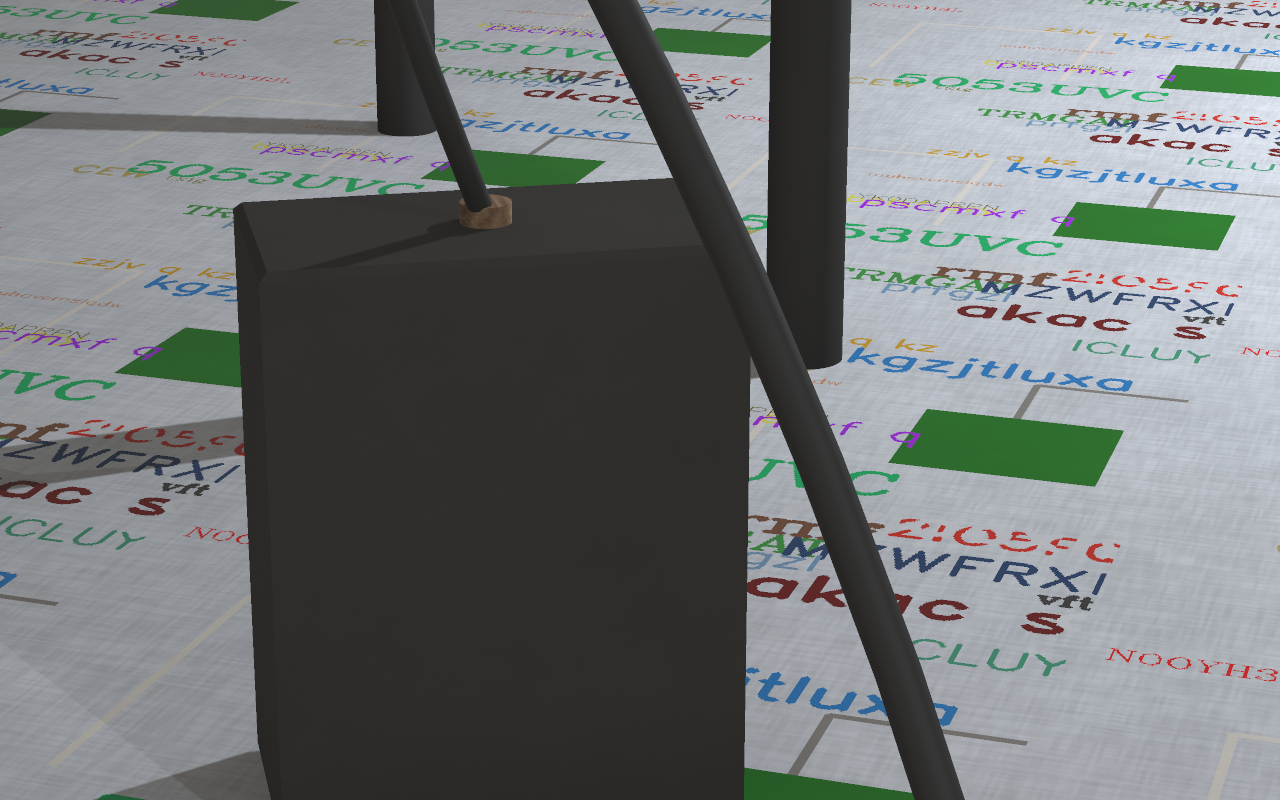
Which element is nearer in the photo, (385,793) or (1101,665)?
(385,793)

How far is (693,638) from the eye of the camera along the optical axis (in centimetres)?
69.4

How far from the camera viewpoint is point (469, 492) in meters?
0.67

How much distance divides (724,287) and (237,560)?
52.4 cm

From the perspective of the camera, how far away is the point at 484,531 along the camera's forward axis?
2.207ft

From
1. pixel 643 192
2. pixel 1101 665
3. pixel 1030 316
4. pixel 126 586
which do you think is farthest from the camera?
pixel 1030 316

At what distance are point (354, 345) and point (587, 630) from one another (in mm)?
92

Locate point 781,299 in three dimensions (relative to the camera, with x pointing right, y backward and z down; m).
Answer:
(0.050, -1.031, -0.036)

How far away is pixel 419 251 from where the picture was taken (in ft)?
2.16

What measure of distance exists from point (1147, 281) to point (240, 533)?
41.9cm

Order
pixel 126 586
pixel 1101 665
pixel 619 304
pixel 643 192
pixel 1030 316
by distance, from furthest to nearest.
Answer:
pixel 1030 316
pixel 126 586
pixel 1101 665
pixel 643 192
pixel 619 304

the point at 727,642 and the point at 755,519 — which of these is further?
the point at 755,519

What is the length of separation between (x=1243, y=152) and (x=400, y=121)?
39.1cm

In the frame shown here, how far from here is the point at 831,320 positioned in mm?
1034

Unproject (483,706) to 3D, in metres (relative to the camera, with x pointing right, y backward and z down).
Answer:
(-0.037, -0.687, 0.073)

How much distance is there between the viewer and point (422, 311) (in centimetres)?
65.2

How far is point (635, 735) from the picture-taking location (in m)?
0.70

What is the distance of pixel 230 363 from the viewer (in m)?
1.04

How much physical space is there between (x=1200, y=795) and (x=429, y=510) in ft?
0.69

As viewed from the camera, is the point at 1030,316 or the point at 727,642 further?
the point at 1030,316

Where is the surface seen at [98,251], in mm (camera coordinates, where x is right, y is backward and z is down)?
(-220, -1176, -60)

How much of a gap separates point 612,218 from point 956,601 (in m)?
0.21

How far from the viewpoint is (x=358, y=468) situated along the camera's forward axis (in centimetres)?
66.1
